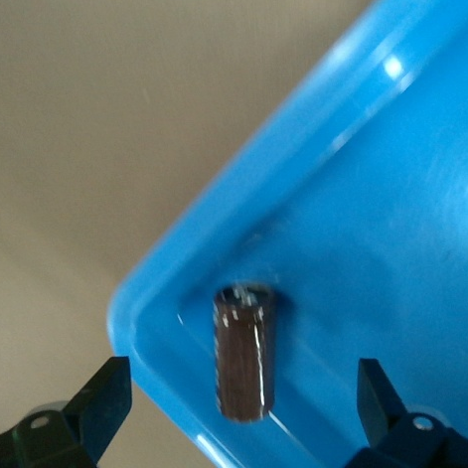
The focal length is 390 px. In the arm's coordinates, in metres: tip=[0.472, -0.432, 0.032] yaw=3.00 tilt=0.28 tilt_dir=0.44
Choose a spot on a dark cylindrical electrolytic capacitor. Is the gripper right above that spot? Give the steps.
Dark cylindrical electrolytic capacitor: at (242, 354)
Going straight down, the gripper lands at: (245, 377)
Error right in the image ≈ -0.001 m
Error up in the image ≈ 0.011 m
Image right, in the arm's axes = (cos(yaw), sin(yaw)) = (cos(3.00), sin(3.00)) = (-0.990, 0.141)
Image up, in the arm's axes = (-sin(yaw), cos(yaw)) = (-0.141, -0.990)
Move = error right × image right + error up × image up = -0.001 × (-0.990, 0.141) + 0.011 × (-0.141, -0.990) = (-0.001, -0.011) m
Target = tip + move = (0.472, -0.432) + (-0.001, -0.011) = (0.471, -0.443) m
Distance to move = √((-0.001)² + (-0.011)²) = 0.011 m
Lined up (within 0.02 m)? 0.011 < 0.02, so yes
